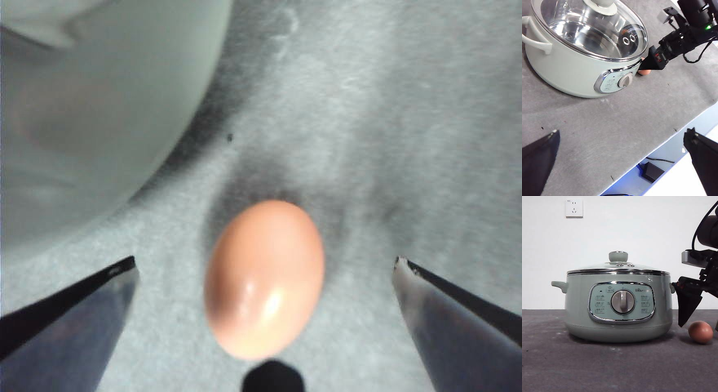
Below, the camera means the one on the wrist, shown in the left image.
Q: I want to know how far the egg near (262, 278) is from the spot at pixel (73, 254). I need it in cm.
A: 10.4
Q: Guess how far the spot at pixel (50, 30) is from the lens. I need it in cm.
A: 6.3
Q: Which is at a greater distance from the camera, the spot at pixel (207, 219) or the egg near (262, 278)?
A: spot at pixel (207, 219)
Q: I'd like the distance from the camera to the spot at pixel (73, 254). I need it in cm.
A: 17.6
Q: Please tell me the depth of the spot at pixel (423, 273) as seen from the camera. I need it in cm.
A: 11.7
